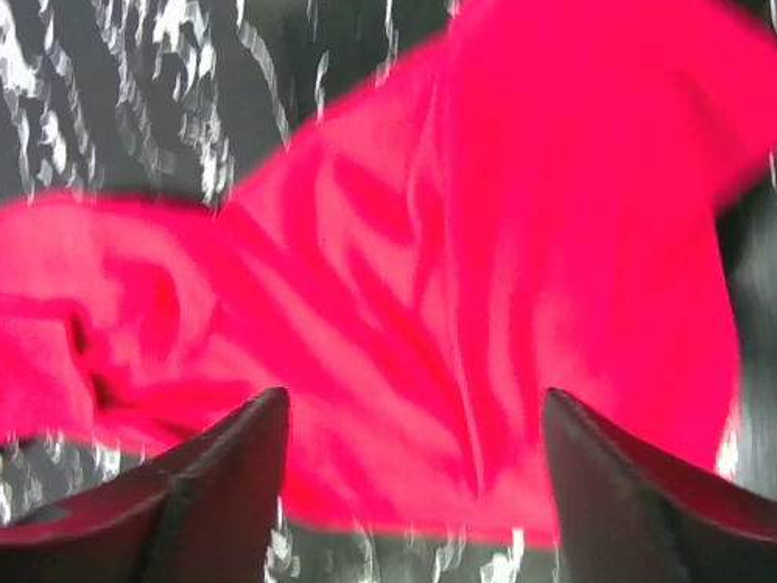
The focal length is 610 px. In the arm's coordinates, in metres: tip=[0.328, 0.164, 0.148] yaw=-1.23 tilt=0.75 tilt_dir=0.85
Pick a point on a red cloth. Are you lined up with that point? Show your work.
Red cloth: pixel (488, 233)
Spot straight below the gripper: (542, 303)
Error right in the picture ≈ -0.022 m
Error up in the picture ≈ 0.031 m
Picture right, in the arm's axes = (cos(yaw), sin(yaw)) = (cos(-1.23), sin(-1.23)) = (0.334, -0.942)
Picture up, in the arm's axes = (-sin(yaw), cos(yaw)) = (0.942, 0.334)
Move = error right * picture right + error up * picture up = -0.022 * (0.334, -0.942) + 0.031 * (0.942, 0.334) = (0.022, 0.031) m
Target = tip + move = (0.328, 0.164) + (0.022, 0.031) = (0.350, 0.195) m
Length of the move = sqrt(0.022^2 + 0.031^2) = 0.038 m
Lined up (within 0.02 m)? 0.038 >= 0.02, so no
